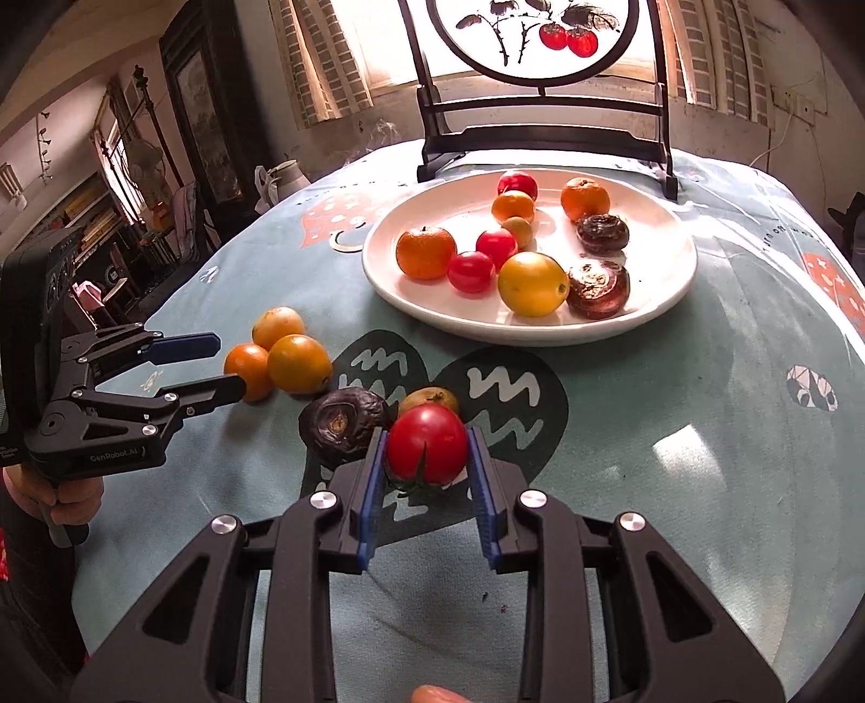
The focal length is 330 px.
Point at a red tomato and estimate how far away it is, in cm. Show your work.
Location: (433, 428)
Edge pixels: (387, 438), (467, 448)
Apparent size = sqrt((467 - 387)**2 + (448 - 438)**2) = 81 px
True size ~ 2.7 cm
Distance from the camera = focal length * true size / apparent size = 330 * 2.7 / 81 = 11.0 cm
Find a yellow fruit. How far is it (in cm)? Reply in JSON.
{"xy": [533, 282], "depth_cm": 16.7}
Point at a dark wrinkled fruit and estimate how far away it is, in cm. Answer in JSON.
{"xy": [338, 423], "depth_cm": 15.6}
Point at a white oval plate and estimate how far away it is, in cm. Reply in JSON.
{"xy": [659, 257], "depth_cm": 19.9}
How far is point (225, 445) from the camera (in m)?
0.18
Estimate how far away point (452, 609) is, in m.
0.10
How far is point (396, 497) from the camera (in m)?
0.14
